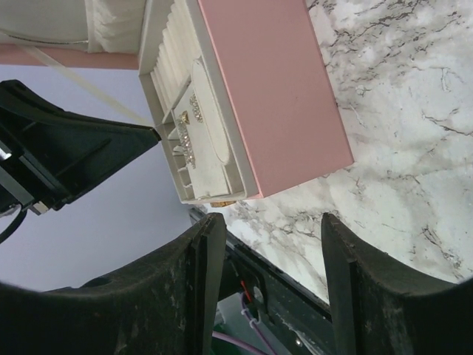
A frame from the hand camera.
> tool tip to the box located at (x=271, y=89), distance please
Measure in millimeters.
95 millimeters
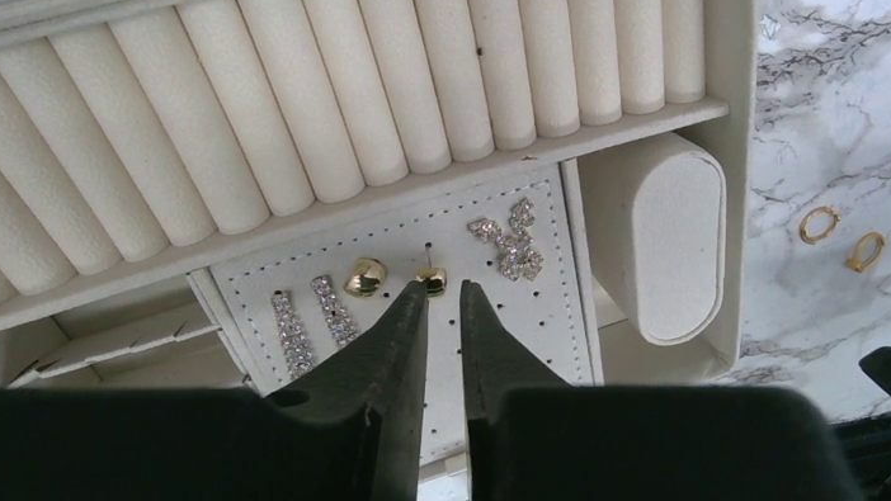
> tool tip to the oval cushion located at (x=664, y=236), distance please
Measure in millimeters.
69 millimeters
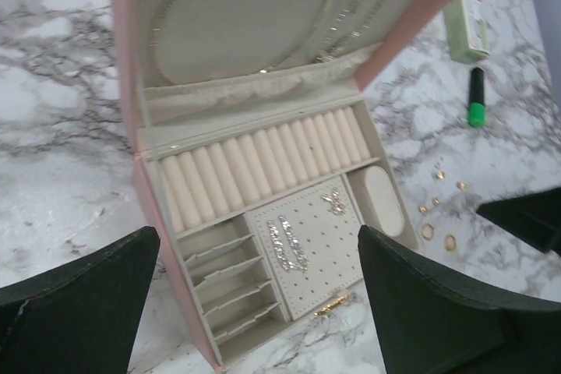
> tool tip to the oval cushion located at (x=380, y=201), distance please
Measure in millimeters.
209 millimeters
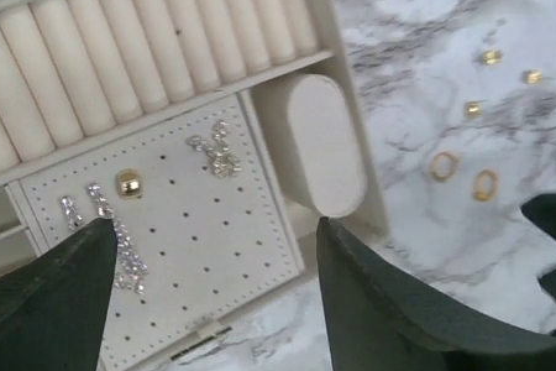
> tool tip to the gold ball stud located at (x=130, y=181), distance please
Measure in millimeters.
91 millimeters
